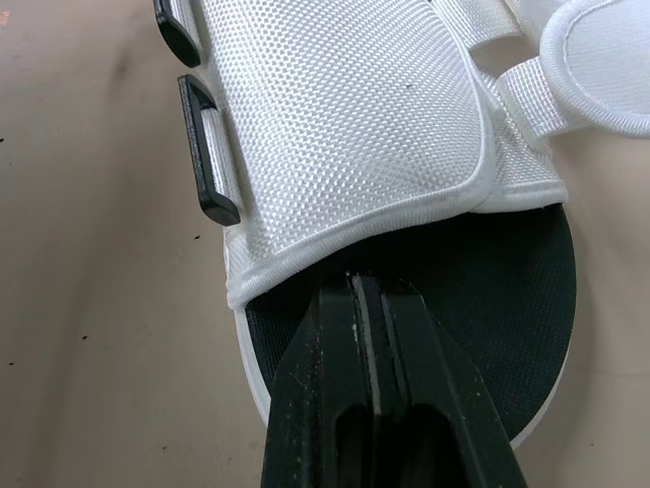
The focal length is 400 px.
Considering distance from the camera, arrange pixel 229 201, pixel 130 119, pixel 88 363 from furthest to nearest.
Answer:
pixel 130 119 > pixel 88 363 > pixel 229 201

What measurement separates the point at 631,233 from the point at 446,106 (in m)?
0.099

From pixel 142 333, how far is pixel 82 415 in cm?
2.6

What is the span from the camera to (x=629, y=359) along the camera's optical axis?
12.5cm

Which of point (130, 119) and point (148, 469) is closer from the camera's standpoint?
point (148, 469)

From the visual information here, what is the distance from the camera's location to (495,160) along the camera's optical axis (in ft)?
0.337

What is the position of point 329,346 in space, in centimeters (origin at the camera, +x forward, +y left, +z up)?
(6.4, -0.1, -1.6)

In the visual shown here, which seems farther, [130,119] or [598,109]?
[130,119]

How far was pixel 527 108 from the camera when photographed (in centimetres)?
10.5

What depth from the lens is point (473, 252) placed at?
0.355 ft

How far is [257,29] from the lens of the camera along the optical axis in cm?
10.2

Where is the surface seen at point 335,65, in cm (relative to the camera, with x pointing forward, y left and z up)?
(9.8, -0.2, 4.5)

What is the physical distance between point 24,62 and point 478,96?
0.195 m

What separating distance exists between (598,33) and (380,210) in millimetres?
74

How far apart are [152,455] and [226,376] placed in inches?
1.06

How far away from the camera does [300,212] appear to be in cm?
8.7

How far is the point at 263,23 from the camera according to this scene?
0.334 ft

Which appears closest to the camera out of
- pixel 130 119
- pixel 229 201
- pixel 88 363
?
pixel 229 201

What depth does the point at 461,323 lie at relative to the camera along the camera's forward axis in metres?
0.101

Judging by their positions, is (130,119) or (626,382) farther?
(130,119)

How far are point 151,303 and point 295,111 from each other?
0.077 meters

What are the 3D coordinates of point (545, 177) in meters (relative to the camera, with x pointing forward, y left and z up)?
(0.110, -0.062, 0.020)

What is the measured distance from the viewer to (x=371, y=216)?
8.5 centimetres
